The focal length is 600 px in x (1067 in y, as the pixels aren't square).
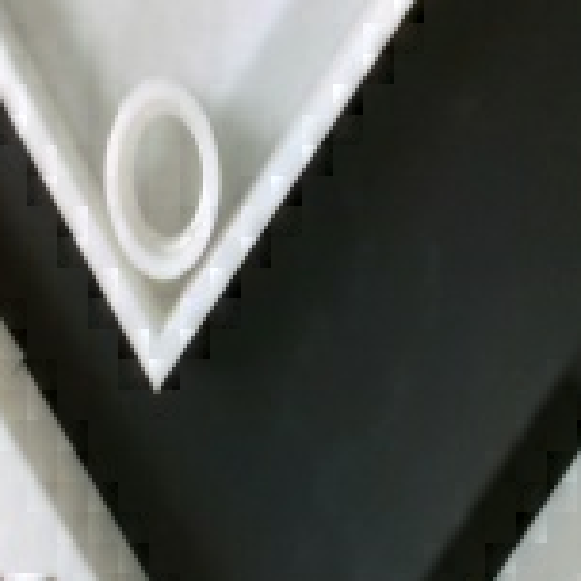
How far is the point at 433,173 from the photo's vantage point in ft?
0.715

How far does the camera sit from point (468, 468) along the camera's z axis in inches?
9.06

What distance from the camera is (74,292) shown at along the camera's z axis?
20.6 centimetres

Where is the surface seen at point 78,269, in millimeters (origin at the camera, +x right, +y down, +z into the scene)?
(-73, -4, 206)

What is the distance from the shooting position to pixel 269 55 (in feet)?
0.672

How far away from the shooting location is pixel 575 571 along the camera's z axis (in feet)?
0.691

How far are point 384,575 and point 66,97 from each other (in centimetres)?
14.9

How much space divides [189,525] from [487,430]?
11.4cm

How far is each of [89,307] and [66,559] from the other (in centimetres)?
5.0

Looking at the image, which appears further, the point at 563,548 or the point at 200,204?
the point at 563,548

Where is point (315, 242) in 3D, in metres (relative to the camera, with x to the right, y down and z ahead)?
(0.009, -0.010, 0.215)

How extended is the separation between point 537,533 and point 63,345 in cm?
17.9

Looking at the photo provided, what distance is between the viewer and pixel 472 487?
23.1cm

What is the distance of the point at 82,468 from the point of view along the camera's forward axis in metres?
0.211

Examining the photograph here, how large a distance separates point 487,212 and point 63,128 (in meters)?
0.148

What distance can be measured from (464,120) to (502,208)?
24 millimetres

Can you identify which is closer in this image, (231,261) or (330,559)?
(231,261)

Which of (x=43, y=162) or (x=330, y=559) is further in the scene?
(x=330, y=559)

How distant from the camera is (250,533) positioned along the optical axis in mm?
222

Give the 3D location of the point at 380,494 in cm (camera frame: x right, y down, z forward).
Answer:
(3.4, 4.3, 22.7)

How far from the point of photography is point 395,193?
21.7 centimetres
